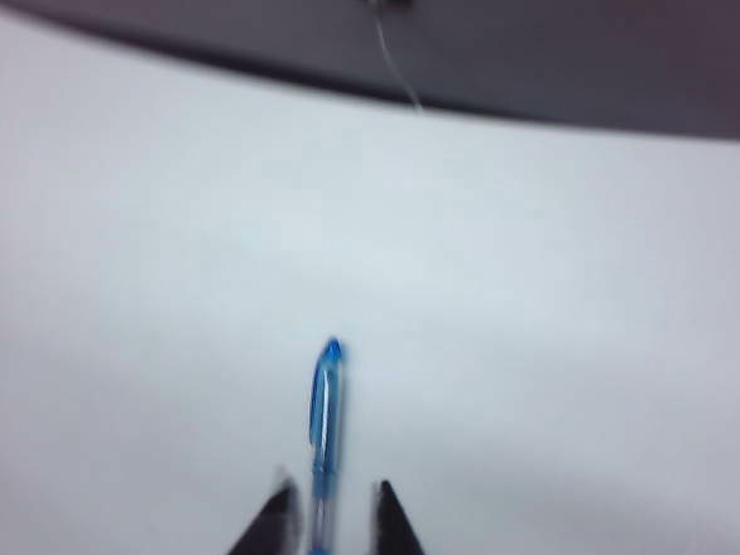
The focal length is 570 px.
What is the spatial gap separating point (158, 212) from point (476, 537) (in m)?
0.27

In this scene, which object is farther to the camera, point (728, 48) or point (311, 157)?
point (728, 48)

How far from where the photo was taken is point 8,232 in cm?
39.9

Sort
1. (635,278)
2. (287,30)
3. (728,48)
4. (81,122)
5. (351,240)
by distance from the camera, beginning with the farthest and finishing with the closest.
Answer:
(287,30) > (728,48) > (81,122) > (351,240) > (635,278)

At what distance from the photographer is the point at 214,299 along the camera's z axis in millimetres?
344

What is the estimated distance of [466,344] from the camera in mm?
297

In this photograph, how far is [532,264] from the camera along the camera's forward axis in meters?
0.30

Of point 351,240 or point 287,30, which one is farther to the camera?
point 287,30

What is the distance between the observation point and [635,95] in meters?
0.76

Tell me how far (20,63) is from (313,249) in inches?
11.65

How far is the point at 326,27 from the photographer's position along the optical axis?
0.87 m

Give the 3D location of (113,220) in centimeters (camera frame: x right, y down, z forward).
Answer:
(-16.7, -3.7, 38.1)

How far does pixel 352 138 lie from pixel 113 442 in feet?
0.73

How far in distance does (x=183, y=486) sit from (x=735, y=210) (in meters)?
0.32

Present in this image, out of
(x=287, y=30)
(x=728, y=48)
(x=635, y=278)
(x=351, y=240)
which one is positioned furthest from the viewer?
(x=287, y=30)

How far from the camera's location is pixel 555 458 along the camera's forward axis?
0.27 m

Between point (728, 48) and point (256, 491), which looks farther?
point (728, 48)

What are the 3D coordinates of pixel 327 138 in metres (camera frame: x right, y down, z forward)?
(-0.026, -0.087, 0.358)

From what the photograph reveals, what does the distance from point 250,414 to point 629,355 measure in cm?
19.7

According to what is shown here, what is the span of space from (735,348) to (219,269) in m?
0.28

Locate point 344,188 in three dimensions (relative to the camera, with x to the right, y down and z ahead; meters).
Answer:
(-0.016, -0.053, 0.344)

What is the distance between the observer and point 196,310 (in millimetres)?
345

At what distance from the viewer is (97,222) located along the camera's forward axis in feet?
1.26
